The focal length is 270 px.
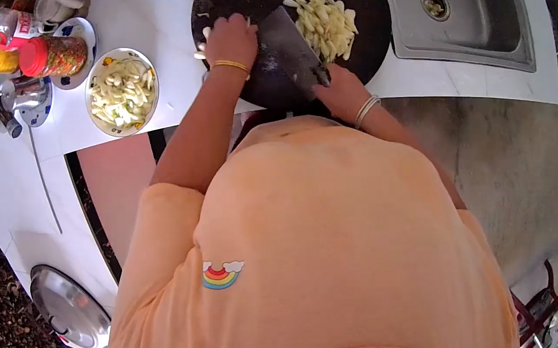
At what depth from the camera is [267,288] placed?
0.170 m

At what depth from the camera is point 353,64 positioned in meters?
0.461

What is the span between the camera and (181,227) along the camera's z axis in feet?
0.848

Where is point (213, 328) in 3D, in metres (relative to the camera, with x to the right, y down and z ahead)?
(-0.042, 0.105, 0.154)

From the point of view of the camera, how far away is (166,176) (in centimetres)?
32.3

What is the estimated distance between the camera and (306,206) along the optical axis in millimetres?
206

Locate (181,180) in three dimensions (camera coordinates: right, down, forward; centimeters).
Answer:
(-12.2, 0.8, 32.1)

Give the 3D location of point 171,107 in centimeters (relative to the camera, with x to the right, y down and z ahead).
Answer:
(-23.4, -15.0, 54.4)

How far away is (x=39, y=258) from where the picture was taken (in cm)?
72.4

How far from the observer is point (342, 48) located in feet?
1.428

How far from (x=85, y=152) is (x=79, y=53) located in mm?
320

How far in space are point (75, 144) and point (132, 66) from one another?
0.323 meters

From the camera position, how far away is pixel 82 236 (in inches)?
26.18

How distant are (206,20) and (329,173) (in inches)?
15.66

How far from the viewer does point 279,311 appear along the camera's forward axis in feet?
0.522

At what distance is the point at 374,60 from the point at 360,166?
319 millimetres
